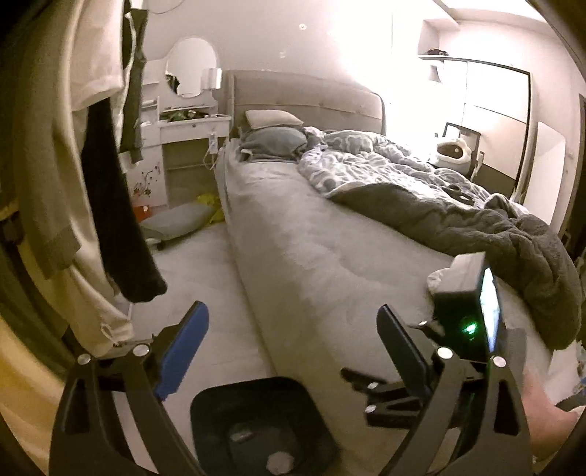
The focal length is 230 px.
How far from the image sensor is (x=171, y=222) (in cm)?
114.8

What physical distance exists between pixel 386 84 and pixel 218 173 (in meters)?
2.010

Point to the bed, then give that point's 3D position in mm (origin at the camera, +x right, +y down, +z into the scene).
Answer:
(293, 227), at (6, -36, 542)

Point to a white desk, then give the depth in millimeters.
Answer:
(190,125), 1227 millimeters

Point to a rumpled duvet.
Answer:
(421,183)

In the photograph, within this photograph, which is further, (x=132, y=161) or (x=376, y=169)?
(x=376, y=169)

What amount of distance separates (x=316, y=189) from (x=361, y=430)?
2.226 feet

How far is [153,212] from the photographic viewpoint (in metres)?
1.386

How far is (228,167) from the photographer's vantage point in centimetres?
119.9

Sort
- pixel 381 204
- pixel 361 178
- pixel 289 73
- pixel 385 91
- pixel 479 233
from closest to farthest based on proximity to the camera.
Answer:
pixel 479 233 < pixel 381 204 < pixel 361 178 < pixel 289 73 < pixel 385 91

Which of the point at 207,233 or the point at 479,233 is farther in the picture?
the point at 207,233

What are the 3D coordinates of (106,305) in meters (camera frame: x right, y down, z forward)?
(-0.376, 0.129, 0.330)

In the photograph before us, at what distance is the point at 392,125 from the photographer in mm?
2019

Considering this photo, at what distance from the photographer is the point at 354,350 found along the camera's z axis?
0.279 m

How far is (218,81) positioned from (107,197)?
136.2 centimetres

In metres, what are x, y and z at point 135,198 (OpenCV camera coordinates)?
(-1.090, -0.310, 1.284)

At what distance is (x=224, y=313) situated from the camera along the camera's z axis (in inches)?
31.76

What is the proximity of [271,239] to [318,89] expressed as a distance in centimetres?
162.2

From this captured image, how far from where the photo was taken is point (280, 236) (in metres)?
0.539

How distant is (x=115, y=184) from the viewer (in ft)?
1.105

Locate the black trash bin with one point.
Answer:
(256, 410)
